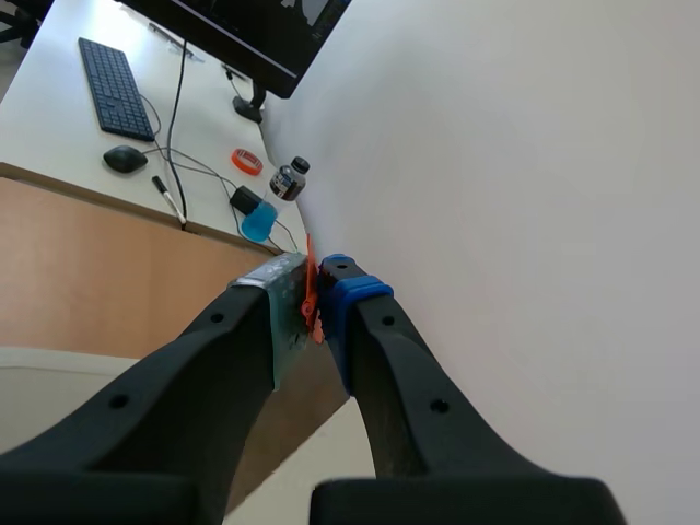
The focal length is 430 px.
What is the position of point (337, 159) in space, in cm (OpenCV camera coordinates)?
(-5.4, -27.7, 117.4)

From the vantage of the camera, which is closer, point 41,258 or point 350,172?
point 41,258

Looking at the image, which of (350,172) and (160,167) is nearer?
(160,167)

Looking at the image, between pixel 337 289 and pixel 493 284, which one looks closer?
pixel 337 289

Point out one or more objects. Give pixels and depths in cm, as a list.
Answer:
- desk [50,131]: 81.8 cm

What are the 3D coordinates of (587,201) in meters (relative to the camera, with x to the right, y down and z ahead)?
(0.347, -0.088, 0.638)

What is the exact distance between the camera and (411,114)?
0.98m

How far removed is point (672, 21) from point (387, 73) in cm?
62.5

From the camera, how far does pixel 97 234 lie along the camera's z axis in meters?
0.74

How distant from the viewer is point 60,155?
0.79m

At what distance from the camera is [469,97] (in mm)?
856

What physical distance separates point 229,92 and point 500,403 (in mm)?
1344

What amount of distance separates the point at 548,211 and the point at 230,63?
3.045 ft

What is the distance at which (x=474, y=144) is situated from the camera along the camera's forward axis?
825mm

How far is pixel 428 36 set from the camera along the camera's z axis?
3.266 ft

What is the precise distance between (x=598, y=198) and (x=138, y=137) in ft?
3.10

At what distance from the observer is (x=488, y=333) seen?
0.72 metres

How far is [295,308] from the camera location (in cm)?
12.2
